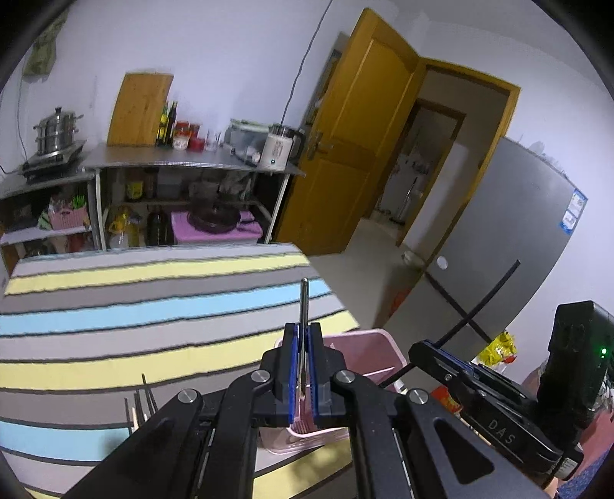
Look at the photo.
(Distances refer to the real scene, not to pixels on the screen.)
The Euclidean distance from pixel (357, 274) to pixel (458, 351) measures 122.4 centimetres.
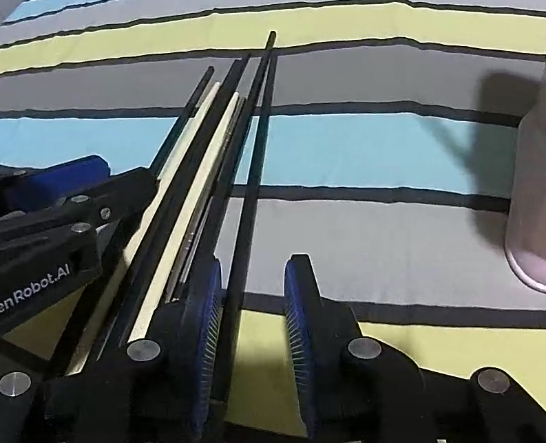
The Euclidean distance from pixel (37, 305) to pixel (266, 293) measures 8.6 centimetres.
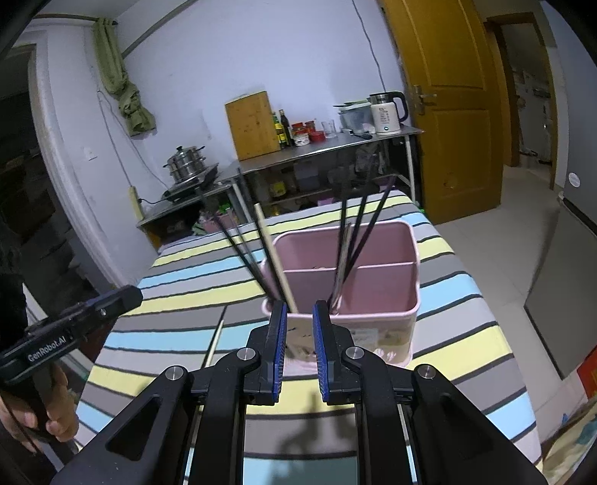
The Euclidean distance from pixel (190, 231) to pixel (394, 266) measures 149.9 centimetres.
